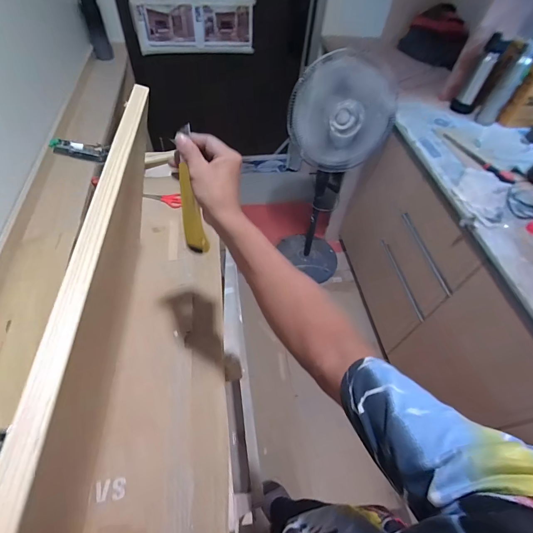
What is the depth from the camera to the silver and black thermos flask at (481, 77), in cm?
120.0
